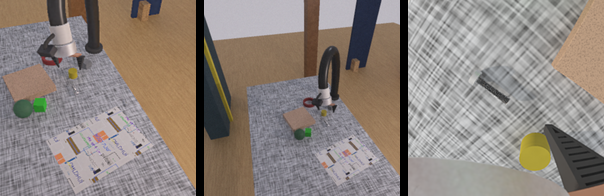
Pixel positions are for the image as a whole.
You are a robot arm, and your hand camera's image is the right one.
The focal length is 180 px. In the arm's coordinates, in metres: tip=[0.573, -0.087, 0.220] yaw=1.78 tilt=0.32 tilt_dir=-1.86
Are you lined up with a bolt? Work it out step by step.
Bolt: at (489, 88)
Going straight down, the gripper lands at: (499, 79)
Gap right in the image ≈ -0.009 m
Gap up in the image ≈ -0.009 m
Image right, in the arm's axes = (cos(yaw), sin(yaw)) = (cos(1.78), sin(1.78)) = (-0.208, 0.978)
Image up, in the arm's axes = (-sin(yaw), cos(yaw)) = (-0.978, -0.208)
Move = gap right × image right + gap up × image up = -0.009 × (-0.208, 0.978) + (-0.009) × (-0.978, -0.208) = (0.011, -0.007) m
New position = tip + move = (0.573, -0.087) + (0.011, -0.007) = (0.584, -0.094) m
Length of the move = √(0.011² + (-0.007)²) = 0.013 m
Lined up (within 0.02 m)? 0.013 < 0.02, so yes
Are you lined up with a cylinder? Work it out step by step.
Cylinder: at (535, 152)
Going straight down, the gripper lands at: (499, 79)
Gap right in the image ≈ 0.051 m
Gap up in the image ≈ -0.077 m
Image right, in the arm's axes = (cos(yaw), sin(yaw)) = (cos(1.78), sin(1.78)) = (-0.208, 0.978)
Image up, in the arm's axes = (-sin(yaw), cos(yaw)) = (-0.978, -0.208)
Move = gap right × image right + gap up × image up = 0.051 × (-0.208, 0.978) + (-0.077) × (-0.978, -0.208) = (0.065, 0.066) m
New position = tip + move = (0.573, -0.087) + (0.065, 0.066) = (0.638, -0.021) m
Length of the move = √(0.065² + 0.066²) = 0.093 m
Lined up (within 0.02 m)? 0.093 ≥ 0.02, so no
